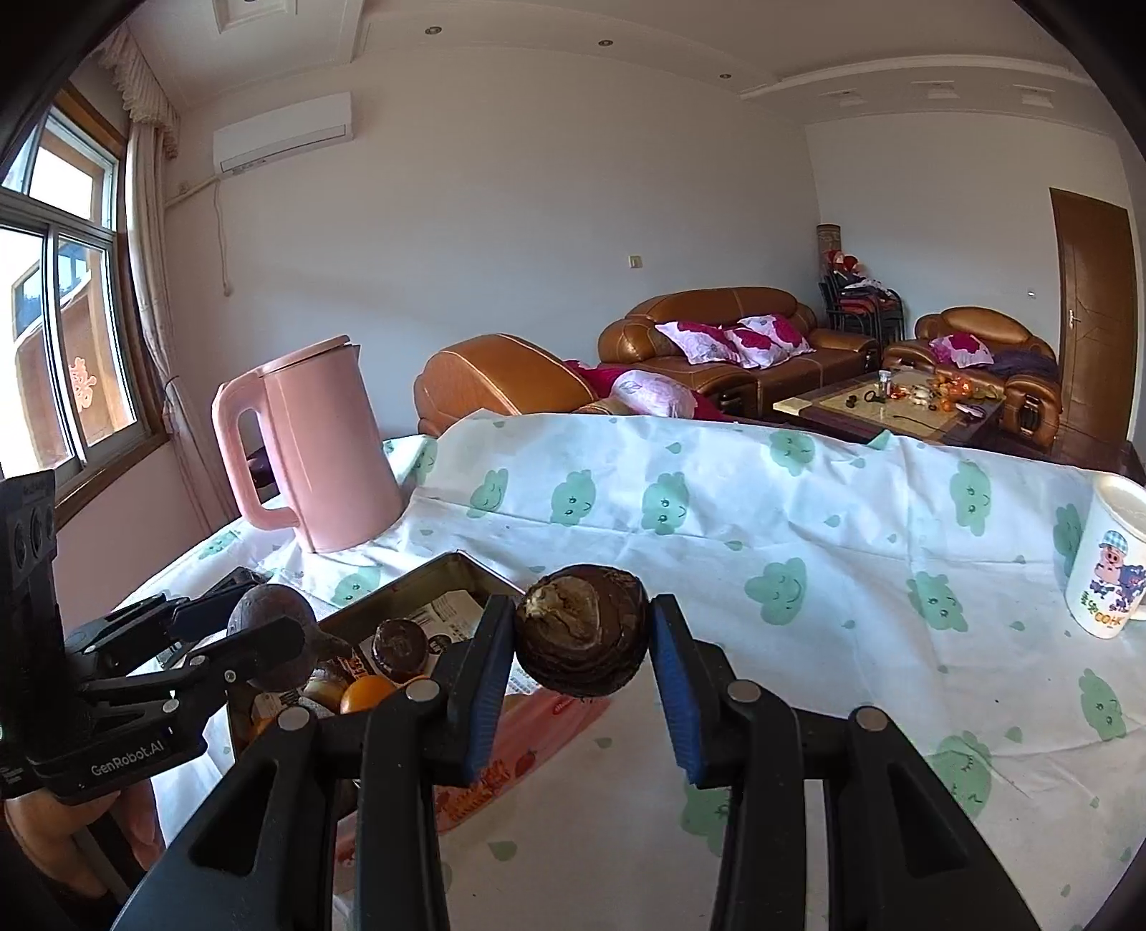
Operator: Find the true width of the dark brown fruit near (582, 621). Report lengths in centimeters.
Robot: That'd be about 3.4 cm.
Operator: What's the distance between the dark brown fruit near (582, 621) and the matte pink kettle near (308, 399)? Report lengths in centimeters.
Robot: About 39.6 cm.
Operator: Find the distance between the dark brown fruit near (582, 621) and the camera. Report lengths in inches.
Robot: It's roughly 4.2 in from the lens.
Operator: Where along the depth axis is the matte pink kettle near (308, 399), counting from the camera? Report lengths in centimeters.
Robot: Roughly 36.9 cm from the viewpoint.
